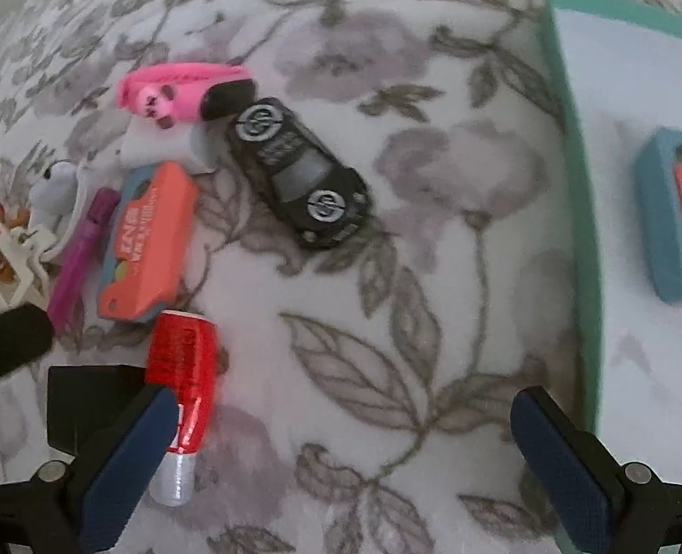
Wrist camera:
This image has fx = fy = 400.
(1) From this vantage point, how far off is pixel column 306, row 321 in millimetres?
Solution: 146
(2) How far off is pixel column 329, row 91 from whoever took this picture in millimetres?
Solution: 173
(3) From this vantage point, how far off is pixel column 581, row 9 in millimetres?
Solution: 134
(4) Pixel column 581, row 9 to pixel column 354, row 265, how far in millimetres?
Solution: 166
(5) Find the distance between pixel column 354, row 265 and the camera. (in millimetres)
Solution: 148
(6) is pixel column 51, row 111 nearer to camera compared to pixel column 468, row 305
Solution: no
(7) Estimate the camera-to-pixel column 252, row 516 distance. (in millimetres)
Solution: 130
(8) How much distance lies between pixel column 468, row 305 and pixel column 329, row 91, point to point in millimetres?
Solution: 115
